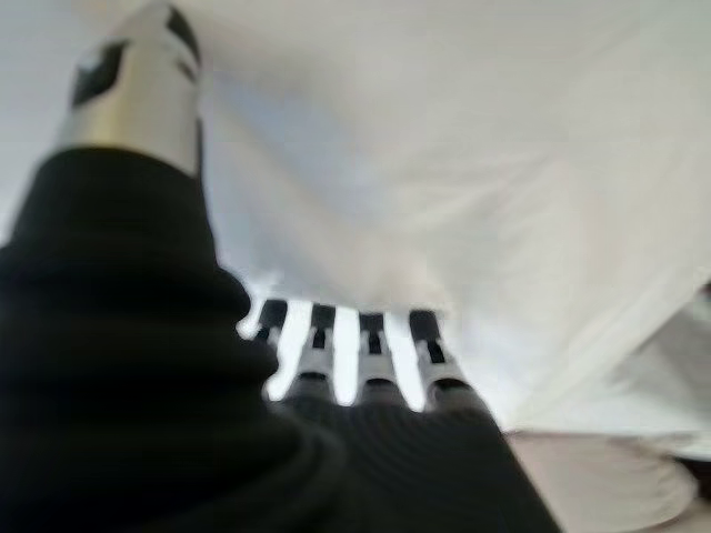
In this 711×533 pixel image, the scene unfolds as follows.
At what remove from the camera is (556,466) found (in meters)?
0.50

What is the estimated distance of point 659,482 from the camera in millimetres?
502

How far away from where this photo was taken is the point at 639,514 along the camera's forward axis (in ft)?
1.61

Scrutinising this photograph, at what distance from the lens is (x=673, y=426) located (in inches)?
16.65

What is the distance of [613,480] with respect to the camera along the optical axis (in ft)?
1.63

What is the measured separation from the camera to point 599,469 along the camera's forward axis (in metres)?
0.50

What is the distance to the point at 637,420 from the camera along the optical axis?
0.42 metres

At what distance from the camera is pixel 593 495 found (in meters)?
0.49

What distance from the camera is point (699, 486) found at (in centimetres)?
52.3
